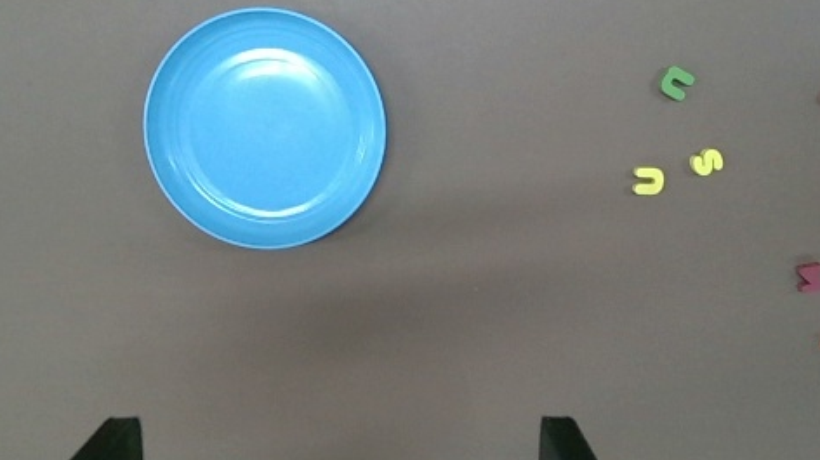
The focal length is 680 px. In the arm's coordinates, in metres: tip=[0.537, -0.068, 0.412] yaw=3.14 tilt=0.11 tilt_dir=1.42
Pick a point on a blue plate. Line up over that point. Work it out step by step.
Blue plate: pixel (268, 125)
Going straight down, the gripper lands at: (380, 159)
Gap right in the picture ≈ -0.094 m
Gap up in the picture ≈ 0.027 m
Picture right, in the arm's axes = (cos(yaw), sin(yaw)) = (cos(3.14), sin(3.14)) = (-1.000, 0.002)
Picture up, in the arm's axes = (-sin(yaw), cos(yaw)) = (-0.002, -1.000)
Move = gap right · picture right + gap up · picture up = -0.094 · (-1.000, 0.002) + 0.027 · (-0.002, -1.000) = (0.094, -0.027) m
Goal = tip + move = (0.537, -0.068) + (0.094, -0.027) = (0.631, -0.095) m
Distance to move = √(0.094² + (-0.027)²) = 0.098 m
Lined up before moving (within 0.02 m)? 0.098 ≥ 0.02, so no
